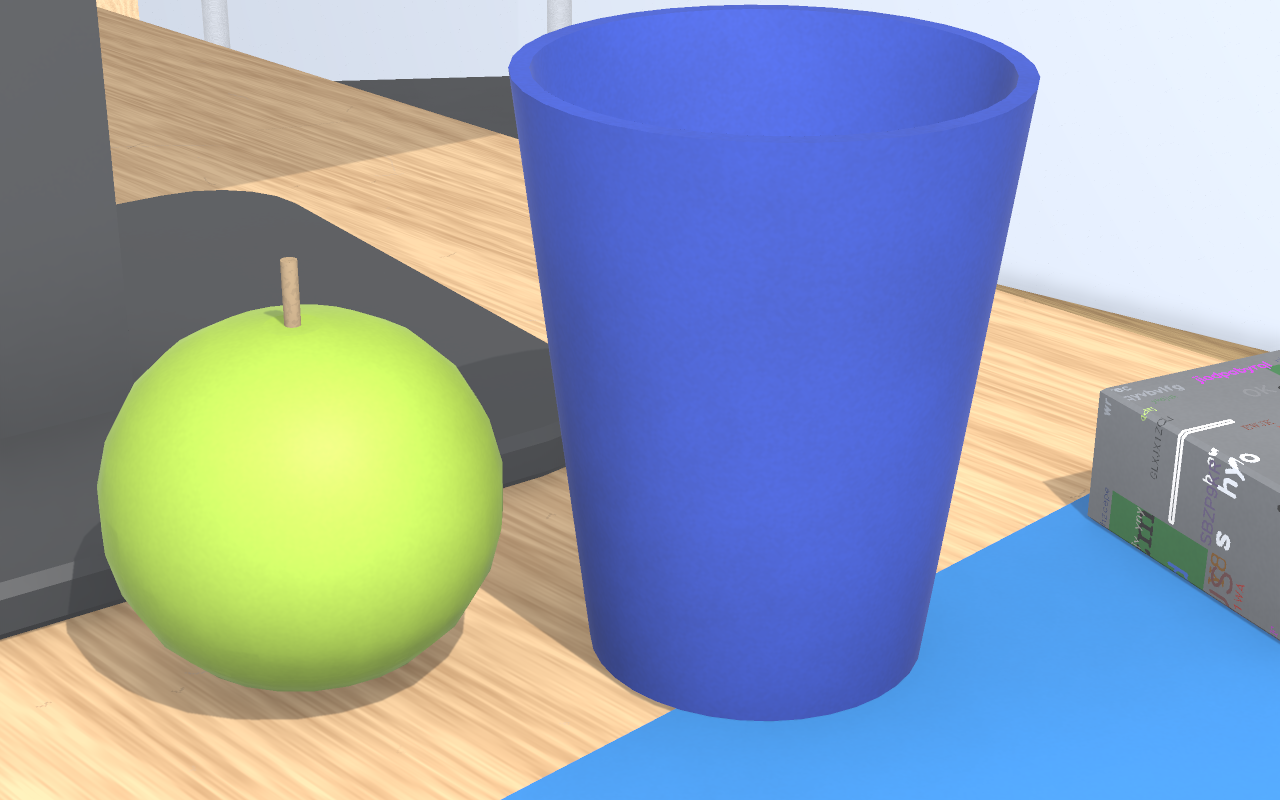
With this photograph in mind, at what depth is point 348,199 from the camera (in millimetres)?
547

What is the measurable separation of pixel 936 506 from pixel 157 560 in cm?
11.3

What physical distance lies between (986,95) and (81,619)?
0.17m

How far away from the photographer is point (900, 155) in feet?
0.91

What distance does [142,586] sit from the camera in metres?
0.31

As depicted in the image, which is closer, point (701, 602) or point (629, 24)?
point (701, 602)

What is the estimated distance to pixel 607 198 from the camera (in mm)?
285

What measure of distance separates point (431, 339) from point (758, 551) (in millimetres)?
146

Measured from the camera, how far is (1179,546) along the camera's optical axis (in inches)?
14.15

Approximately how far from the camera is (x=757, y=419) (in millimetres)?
293

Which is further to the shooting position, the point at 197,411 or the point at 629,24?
the point at 629,24

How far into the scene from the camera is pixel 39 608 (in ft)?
1.12

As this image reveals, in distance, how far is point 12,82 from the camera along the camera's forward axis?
0.37 metres

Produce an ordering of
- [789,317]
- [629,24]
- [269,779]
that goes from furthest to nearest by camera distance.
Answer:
[629,24]
[269,779]
[789,317]

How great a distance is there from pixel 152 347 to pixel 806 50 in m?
0.16

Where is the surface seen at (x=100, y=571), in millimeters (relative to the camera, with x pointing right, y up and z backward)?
(-87, -28, -347)

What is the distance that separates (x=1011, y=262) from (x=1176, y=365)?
106.45 inches

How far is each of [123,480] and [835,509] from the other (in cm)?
10.2

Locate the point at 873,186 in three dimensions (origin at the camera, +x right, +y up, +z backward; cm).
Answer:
(3.0, 2.8, -27.7)

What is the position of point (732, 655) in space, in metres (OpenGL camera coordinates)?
(0.014, -0.037, -0.314)

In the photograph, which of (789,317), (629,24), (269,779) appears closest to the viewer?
(789,317)

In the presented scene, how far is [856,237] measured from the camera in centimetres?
28.0
